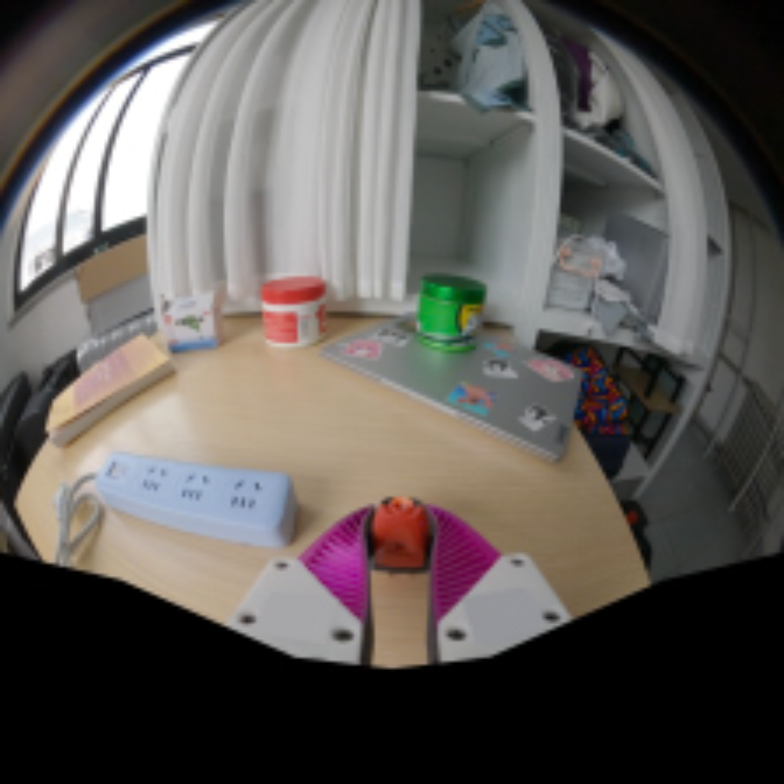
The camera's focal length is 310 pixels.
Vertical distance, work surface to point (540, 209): 236 millimetres.
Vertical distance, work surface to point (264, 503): 32 millimetres.
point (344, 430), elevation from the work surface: 0 millimetres.
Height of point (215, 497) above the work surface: 31 millimetres.
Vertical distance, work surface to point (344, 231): 159 millimetres.
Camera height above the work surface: 186 millimetres.
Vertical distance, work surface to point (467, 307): 78 millimetres.
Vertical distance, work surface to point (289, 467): 0 millimetres.
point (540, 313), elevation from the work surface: 34 millimetres.
